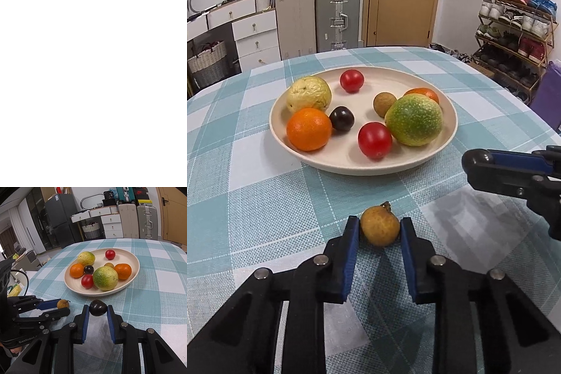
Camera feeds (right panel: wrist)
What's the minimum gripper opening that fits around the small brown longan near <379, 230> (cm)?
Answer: 2.6cm
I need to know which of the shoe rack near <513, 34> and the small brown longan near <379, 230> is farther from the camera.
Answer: the shoe rack
